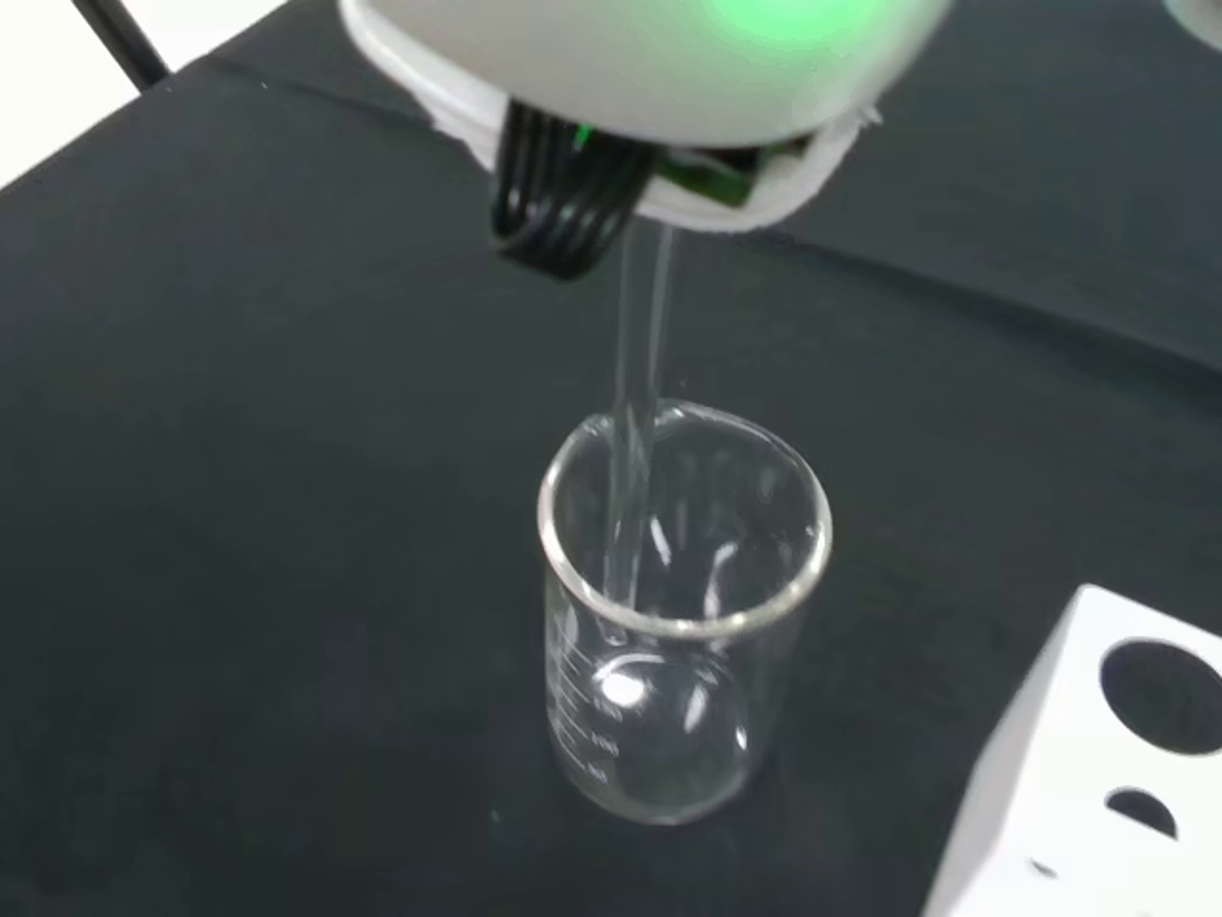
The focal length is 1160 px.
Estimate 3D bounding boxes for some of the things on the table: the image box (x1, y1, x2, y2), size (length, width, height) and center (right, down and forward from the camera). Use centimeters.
1. clear glass beaker: [538, 401, 831, 823]; [6.7, 6.5, 9.8]; [1.5, 4.6, 30.4] cm

